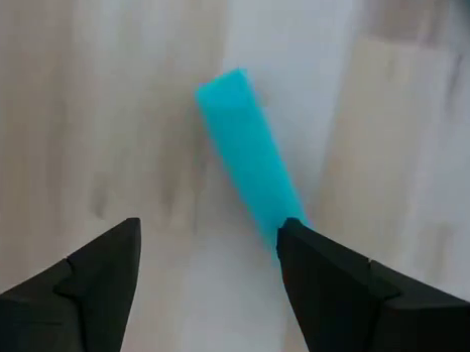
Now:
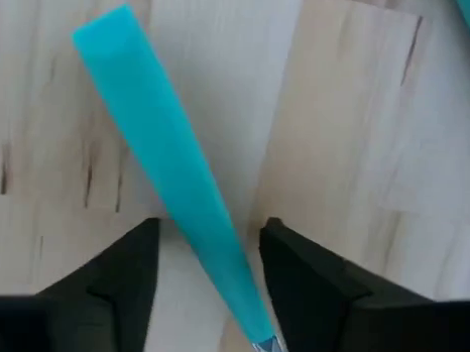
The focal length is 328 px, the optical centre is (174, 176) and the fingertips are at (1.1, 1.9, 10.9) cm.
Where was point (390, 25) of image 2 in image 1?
[431, 61]
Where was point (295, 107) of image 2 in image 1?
[347, 132]
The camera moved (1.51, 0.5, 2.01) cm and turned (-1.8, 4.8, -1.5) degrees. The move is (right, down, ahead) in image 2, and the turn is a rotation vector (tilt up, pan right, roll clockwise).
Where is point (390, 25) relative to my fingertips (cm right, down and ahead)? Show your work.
Match in image 1: (431, 61)
Lens distortion: small
Corrected for the turn = (431, 61) rotated by (1.8, -4.8, 1.5) degrees = (395, 63)
Parallax in y = 63 − 25 = 38 px
Pixels from centre = 63 − 176 = -113 px
Depth = (focal length × move down − pixels from centre × move ahead) / parallax = (328 × 0.5 − (-113) × 2.01) / 38 = (164 − (-227.13)) / 38 = 391.13 / 38 = 10.3 cm
Right of the camera = (x − centre x) × depth / focal length = (390 − 174) × 10.3 / 328 = 6.8 cm
Down from the camera = (y − centre y) × depth / focal length = (25 − 176) × 10.3 / 328 = -4.7 cm
From the fingertips = (right, down, depth) − fingertips = (6.8, -4.7, 10.3) − (1.1, 1.9, 10.9) = (5.7, -6.6, -0.6) cm
Would the fingertips close on that exact spot? no
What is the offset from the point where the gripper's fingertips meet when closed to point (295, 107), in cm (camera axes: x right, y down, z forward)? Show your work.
Match in image 1: (347, 132)
Lens distortion: small
Corrected for the turn = (347, 132) rotated by (1.8, -4.8, 1.5) degrees = (315, 127)
Parallax in x = 315 − 295 = 20 px
Pixels from centre = 315 − 174 = 141 px
Depth = (focal length × move right − pixels from centre × move ahead) / parallax = (328 × 1.51 − 141 × 2.01) / 20 = (495.28 − 283.41) / 20 = 211.87 / 20 = 10.6 cm
Right of the camera = (x − centre x) × depth / focal length = (295 − 174) × 10.6 / 328 = 3.9 cm
Down from the camera = (y − centre y) × depth / focal length = (107 − 176) × 10.6 / 328 = -2.2 cm
From the fingertips = (right, down, depth) − fingertips = (3.9, -2.2, 10.6) − (1.1, 1.9, 10.9) = (2.8, -4.1, -0.3) cm
Would the fingertips close on that exact spot? no
